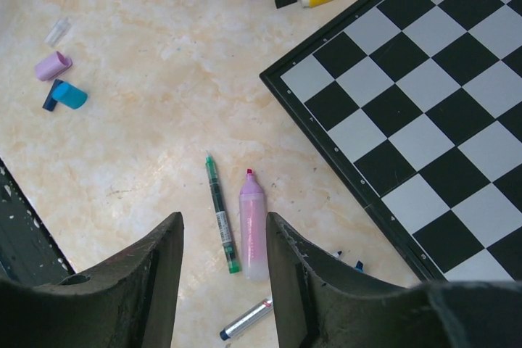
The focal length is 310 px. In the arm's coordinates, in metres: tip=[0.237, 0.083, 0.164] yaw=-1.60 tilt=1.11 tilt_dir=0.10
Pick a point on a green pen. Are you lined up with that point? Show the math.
Green pen: pixel (211, 167)
Spot straight below the gripper: (269, 233)
Error right in the image ≈ -0.056 m
Error up in the image ≈ 0.066 m
Image right, in the arm's axes = (cos(yaw), sin(yaw)) = (cos(-1.60), sin(-1.60)) = (-0.029, -1.000)
Image up, in the arm's axes = (-sin(yaw), cos(yaw)) = (1.000, -0.029)
Move = error right * image right + error up * image up = -0.056 * (-0.029, -1.000) + 0.066 * (1.000, -0.029) = (0.068, 0.054) m
New position = tip + move = (0.237, 0.083) + (0.068, 0.054) = (0.305, 0.137) m
Distance to move = sqrt(0.068^2 + 0.054^2) = 0.087 m
Lined up (within 0.02 m)? 0.087 >= 0.02, so no
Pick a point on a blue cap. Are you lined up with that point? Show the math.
Blue cap: pixel (69, 96)
Spot straight below the gripper: (269, 233)
Error right in the image ≈ -0.229 m
Error up in the image ≈ 0.159 m
Image right, in the arm's axes = (cos(yaw), sin(yaw)) = (cos(-1.60), sin(-1.60)) = (-0.029, -1.000)
Image up, in the arm's axes = (-sin(yaw), cos(yaw)) = (1.000, -0.029)
Move = error right * image right + error up * image up = -0.229 * (-0.029, -1.000) + 0.159 * (1.000, -0.029) = (0.166, 0.224) m
New position = tip + move = (0.237, 0.083) + (0.166, 0.224) = (0.403, 0.307) m
Distance to move = sqrt(0.166^2 + 0.224^2) = 0.279 m
Lined up (within 0.02 m)? 0.279 >= 0.02, so no
